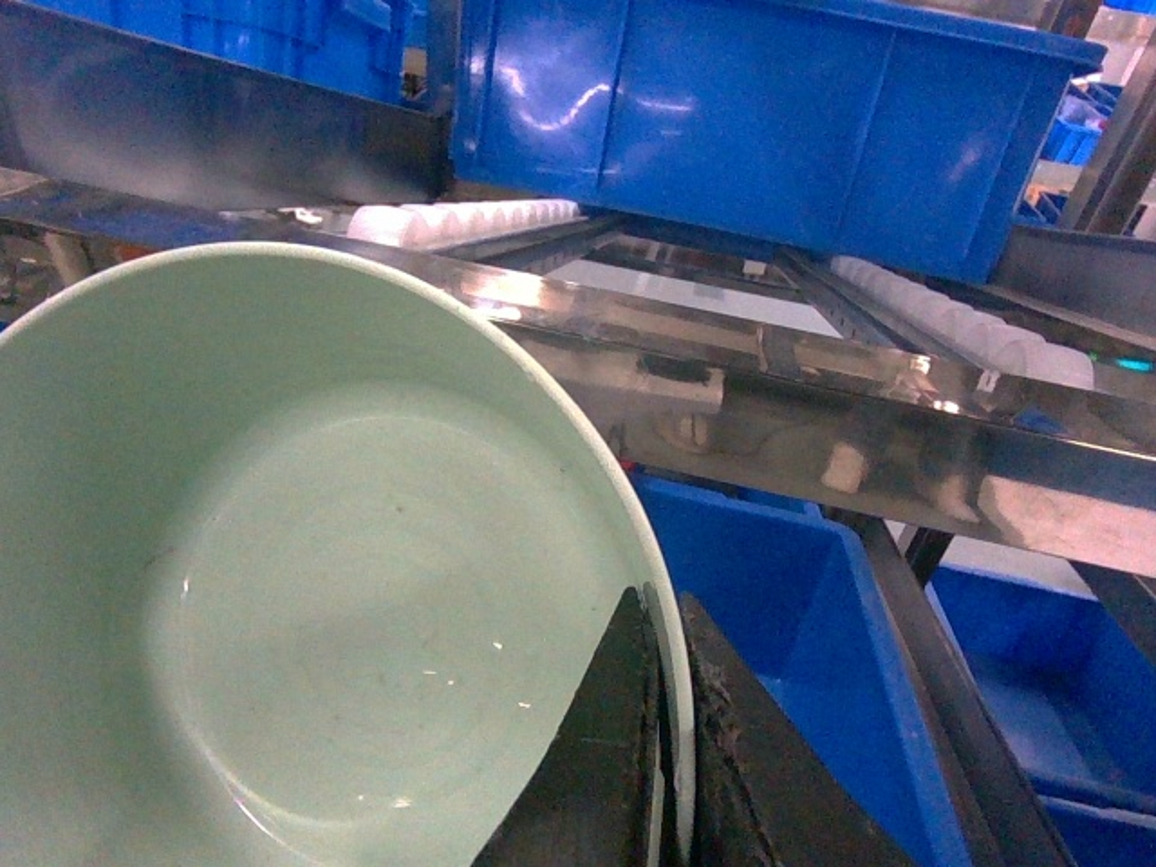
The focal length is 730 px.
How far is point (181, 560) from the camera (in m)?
0.131
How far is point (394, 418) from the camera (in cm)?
12.3
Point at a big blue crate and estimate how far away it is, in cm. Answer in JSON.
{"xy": [873, 130], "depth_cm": 59.2}
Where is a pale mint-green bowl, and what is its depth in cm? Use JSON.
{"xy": [322, 546], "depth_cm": 12.9}
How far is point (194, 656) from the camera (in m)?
0.132
